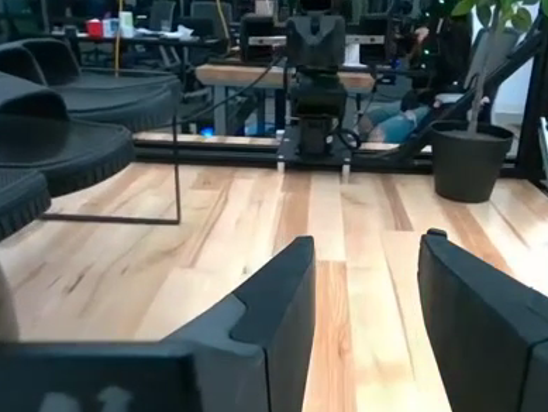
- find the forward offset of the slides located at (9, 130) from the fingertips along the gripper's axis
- The slides located at (9, 130): 5.7 in.
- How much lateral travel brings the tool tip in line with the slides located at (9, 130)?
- Close to 7.3 in left.
